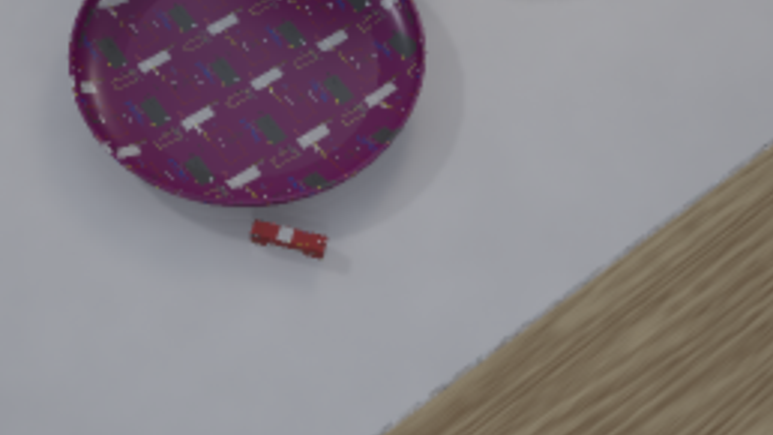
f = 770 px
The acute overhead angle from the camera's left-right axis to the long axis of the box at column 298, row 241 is 12°.
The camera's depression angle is 64°.
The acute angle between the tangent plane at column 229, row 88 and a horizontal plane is 0°.
